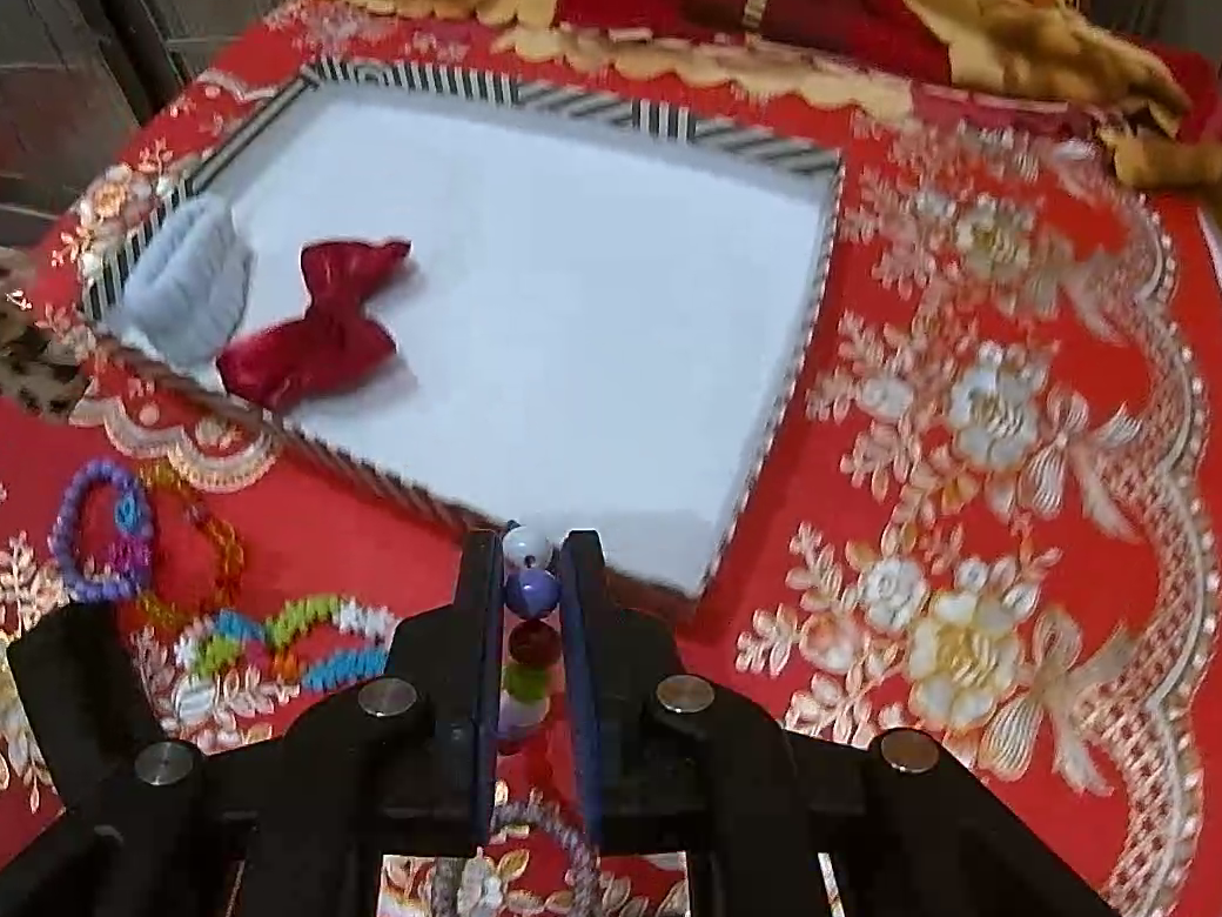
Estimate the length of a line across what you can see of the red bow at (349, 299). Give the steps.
True size ≈ 9.8 cm
Opposite edges: (263, 407), (398, 240)
Apparent size = √((398 - 263)² + (407 - 240)²) = 215 px
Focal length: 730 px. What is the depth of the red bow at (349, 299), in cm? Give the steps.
Depth = focal length · true size / apparent size = 730 · 9.8 / 215 = 33.3 cm
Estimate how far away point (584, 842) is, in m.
0.198
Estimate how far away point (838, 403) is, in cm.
28.0
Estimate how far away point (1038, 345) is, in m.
0.277
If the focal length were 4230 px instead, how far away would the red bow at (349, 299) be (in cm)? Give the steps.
Depth = focal length · true size / apparent size = 4230 · 9.8 / 215 = 192.8 cm
